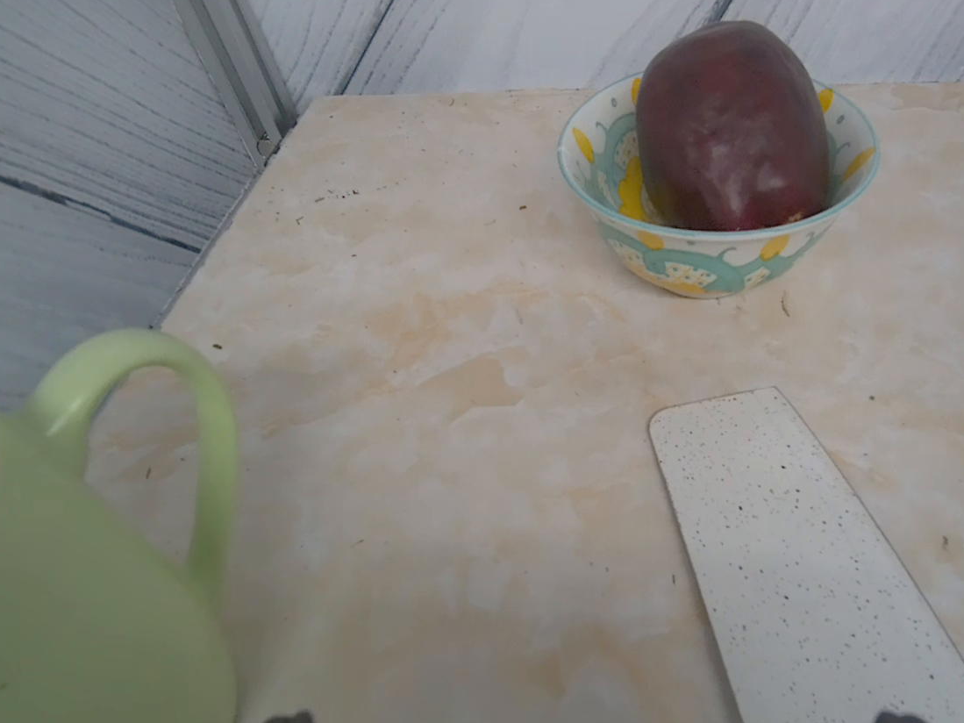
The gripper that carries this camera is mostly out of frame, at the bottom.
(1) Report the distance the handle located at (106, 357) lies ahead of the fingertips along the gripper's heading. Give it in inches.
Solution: 1.7 in
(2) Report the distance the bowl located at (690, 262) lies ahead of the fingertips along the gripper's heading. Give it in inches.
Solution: 5.8 in
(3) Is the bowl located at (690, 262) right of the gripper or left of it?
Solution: right
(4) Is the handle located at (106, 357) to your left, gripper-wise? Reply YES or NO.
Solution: YES
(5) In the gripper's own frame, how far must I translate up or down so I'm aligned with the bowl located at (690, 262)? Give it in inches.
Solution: 1.1 in up
